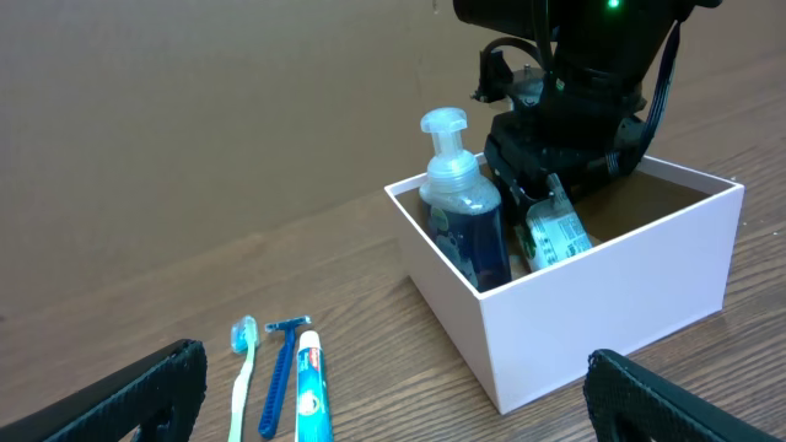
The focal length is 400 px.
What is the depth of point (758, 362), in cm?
24.9
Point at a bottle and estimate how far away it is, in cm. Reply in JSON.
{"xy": [459, 195], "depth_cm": 29.2}
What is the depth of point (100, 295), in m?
0.56
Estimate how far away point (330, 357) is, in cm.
34.4
